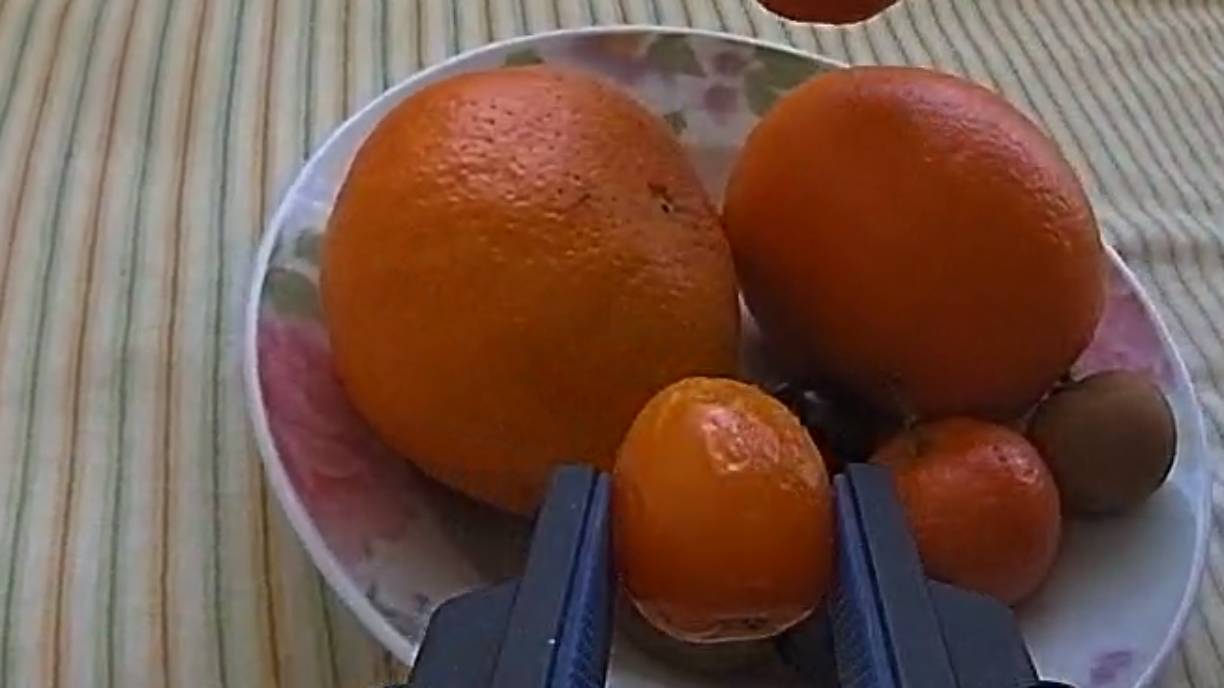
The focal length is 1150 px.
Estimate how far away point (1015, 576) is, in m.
0.179
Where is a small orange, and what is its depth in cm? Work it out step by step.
Position in the image: (718, 492)
Edge pixels: (722, 379), (722, 640)
Span in the image = 640 - 379 = 261 px
True span ≈ 2.7 cm
Distance = focal length * true span / span in the image = 1150 * 2.7 / 261 = 11.9 cm
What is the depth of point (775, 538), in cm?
10.8
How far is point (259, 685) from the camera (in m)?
0.161
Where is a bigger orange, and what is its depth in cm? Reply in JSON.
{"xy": [520, 270], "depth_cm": 15.5}
